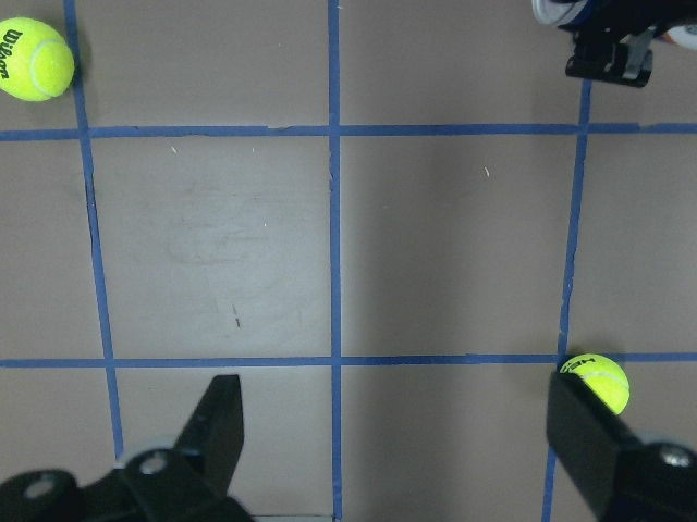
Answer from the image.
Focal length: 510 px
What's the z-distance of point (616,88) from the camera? Looks like 0.482 meters.
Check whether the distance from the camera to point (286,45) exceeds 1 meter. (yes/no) no
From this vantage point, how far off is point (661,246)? Approximately 0.518 meters.
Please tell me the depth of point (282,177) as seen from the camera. 0.497 meters, roughly.
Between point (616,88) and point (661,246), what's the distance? About 0.166 meters apart.
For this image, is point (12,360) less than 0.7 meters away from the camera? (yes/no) yes
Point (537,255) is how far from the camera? Looks like 0.518 meters.
